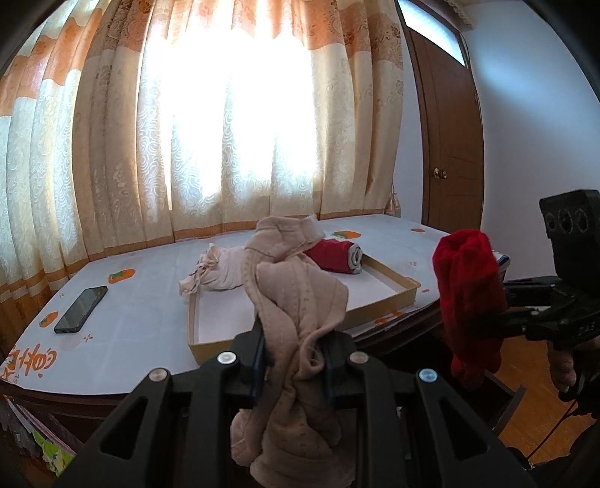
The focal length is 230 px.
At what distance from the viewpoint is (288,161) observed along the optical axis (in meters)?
0.685

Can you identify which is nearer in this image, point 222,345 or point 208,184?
point 222,345

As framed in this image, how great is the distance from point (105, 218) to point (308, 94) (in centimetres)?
77.0

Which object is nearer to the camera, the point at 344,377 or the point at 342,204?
the point at 344,377

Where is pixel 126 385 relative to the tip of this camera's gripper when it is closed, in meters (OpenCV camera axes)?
(-0.175, 0.102, 0.034)

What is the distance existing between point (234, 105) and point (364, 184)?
1.716 ft

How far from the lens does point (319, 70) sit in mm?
599

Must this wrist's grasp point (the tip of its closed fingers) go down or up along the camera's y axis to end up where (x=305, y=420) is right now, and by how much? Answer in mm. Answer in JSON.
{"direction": "down", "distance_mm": 36}

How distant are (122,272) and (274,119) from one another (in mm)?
610

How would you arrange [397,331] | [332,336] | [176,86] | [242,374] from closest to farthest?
1. [242,374]
2. [332,336]
3. [397,331]
4. [176,86]

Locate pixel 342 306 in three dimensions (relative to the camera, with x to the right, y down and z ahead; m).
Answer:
(0.022, 0.023, 0.103)

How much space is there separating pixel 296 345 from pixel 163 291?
36.9 centimetres

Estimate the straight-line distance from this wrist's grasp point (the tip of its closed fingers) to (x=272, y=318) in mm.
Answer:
37

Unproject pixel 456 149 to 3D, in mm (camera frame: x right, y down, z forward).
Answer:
(948, -618, 981)

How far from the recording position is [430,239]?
1.824 ft

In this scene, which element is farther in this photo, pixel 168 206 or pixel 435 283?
pixel 168 206

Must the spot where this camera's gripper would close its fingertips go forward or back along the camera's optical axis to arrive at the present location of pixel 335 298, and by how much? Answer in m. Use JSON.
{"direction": "back", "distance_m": 0.025}

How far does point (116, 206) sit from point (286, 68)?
2.267ft

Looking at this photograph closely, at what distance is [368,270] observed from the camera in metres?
0.403

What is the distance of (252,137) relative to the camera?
0.619m

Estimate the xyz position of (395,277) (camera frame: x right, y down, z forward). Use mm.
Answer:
(160, 33, 334)

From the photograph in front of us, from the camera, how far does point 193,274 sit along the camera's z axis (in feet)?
1.010

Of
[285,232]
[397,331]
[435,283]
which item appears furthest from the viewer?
[435,283]

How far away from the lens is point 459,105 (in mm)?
880

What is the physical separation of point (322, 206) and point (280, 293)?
2.312 ft

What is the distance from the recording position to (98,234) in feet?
1.768

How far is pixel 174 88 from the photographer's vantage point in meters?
0.460
